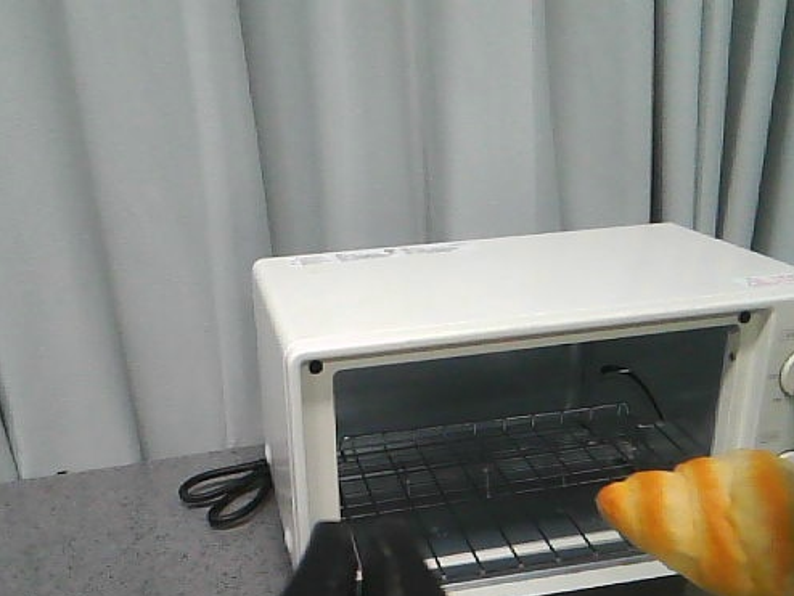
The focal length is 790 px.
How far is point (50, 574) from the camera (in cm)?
57.8
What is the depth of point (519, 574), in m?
0.494
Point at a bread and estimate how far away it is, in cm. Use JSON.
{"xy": [728, 518], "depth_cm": 33.5}
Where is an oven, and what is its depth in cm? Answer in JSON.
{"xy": [460, 389], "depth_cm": 65.9}
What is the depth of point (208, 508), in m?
0.648
